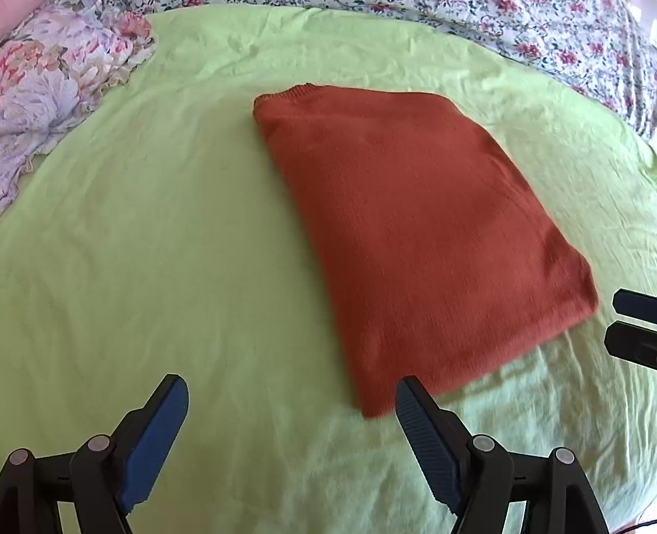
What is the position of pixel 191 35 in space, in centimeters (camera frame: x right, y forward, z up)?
(-19.9, 36.4, 37.5)

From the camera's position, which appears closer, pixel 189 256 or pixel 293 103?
pixel 189 256

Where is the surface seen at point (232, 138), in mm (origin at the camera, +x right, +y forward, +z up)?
(-95, 298, 135)

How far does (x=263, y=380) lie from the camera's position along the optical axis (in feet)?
0.59

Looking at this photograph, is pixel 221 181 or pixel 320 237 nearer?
pixel 320 237

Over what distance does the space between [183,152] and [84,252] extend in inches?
5.51

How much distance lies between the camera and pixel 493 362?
179 millimetres

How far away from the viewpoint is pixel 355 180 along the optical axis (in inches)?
8.69

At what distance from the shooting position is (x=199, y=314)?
0.644 ft

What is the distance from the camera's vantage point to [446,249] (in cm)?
20.4

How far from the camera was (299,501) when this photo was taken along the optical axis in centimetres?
14.4

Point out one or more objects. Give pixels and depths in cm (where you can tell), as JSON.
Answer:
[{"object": "light green sheet", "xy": [120, 258], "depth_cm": 21.2}, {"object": "floral ruffled pillow", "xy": [18, 105]}]

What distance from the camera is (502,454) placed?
6.5 cm

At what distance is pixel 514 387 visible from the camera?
196 millimetres

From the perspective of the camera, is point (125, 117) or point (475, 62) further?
point (475, 62)

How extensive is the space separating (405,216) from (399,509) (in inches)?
7.46

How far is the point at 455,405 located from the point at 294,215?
7.25 inches

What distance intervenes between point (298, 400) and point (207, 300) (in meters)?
0.09
